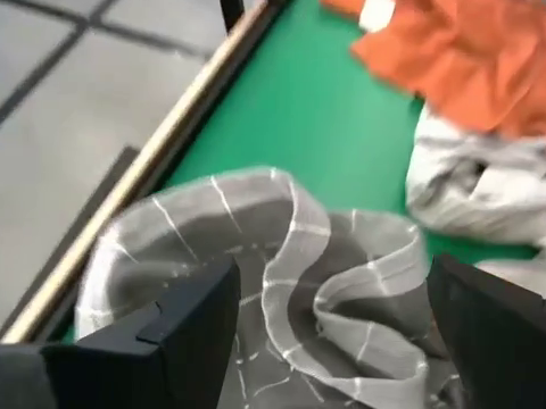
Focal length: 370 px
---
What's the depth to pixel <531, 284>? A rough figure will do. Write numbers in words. Twenty-six centimetres.
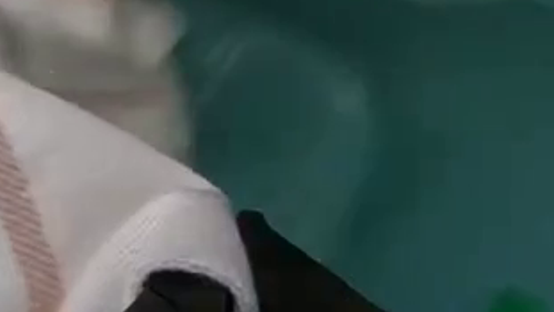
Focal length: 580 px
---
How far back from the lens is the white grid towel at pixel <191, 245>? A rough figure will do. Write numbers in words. Nine centimetres.
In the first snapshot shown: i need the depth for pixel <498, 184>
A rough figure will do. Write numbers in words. Twenty-seven centimetres.
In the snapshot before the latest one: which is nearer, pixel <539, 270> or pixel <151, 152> Pixel <539, 270>.
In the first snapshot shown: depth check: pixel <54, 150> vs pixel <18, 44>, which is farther Pixel <18, 44>.
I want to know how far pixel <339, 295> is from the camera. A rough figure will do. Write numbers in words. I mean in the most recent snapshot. Seven centimetres.
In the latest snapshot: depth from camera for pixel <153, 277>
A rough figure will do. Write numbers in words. Eight centimetres.
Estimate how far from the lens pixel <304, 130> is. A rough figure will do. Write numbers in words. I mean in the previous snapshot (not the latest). Thirty-nine centimetres.
